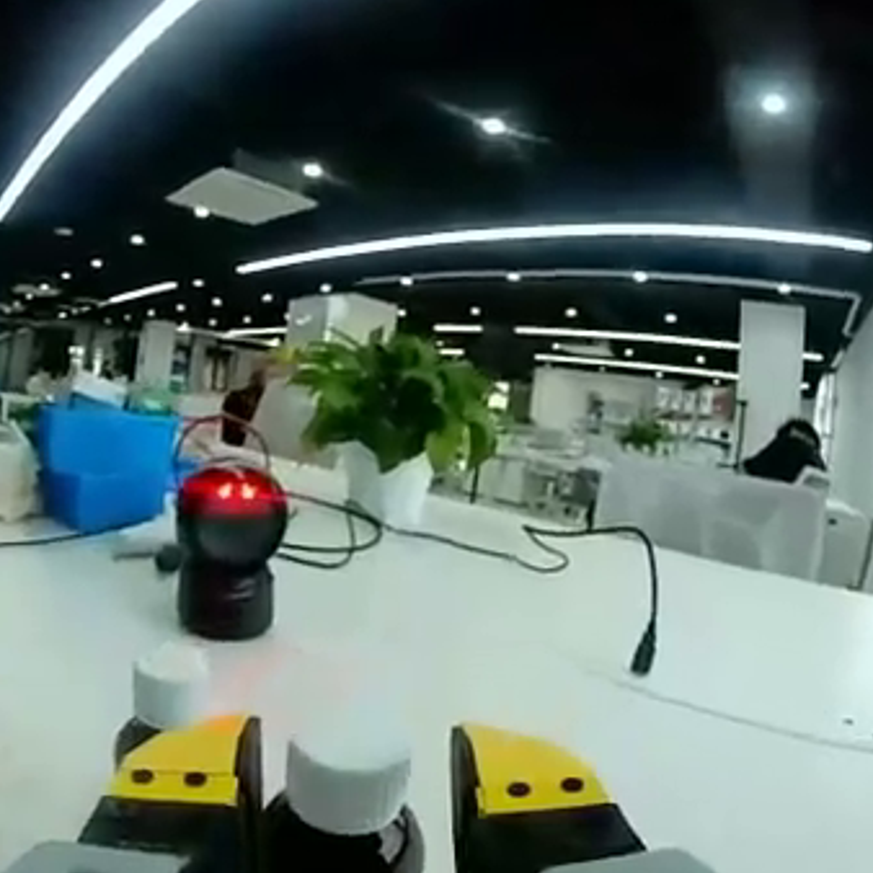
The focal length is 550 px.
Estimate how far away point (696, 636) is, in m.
0.480
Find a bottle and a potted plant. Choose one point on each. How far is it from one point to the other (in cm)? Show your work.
Bottle: at (339, 845), depth ≈ 10.8 cm
Potted plant: at (404, 409), depth ≈ 82.3 cm
Offset in the image plane ≈ 18.4 cm
Depth offset = 82.3 - 10.8 = 71.5 cm
Straight-line distance = √(offset in the image plane² + depth offset²) = √(18.4² + 71.5²) = 73.8 cm
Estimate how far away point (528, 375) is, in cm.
477.1
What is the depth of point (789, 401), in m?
3.816
